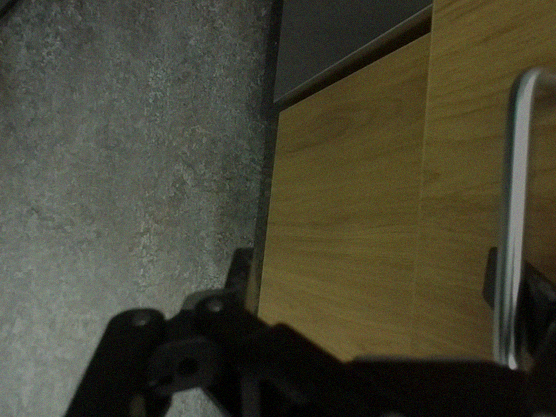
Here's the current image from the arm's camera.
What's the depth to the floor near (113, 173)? 802 mm.
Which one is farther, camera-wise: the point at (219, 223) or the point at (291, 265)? The point at (219, 223).
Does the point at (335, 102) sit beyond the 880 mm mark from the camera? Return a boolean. False
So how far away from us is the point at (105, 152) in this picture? 797 mm.
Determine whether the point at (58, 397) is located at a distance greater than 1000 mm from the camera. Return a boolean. False
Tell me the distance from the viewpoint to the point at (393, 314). 472 mm.
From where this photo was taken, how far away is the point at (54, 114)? 764 mm.
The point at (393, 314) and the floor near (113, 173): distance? 579 mm.
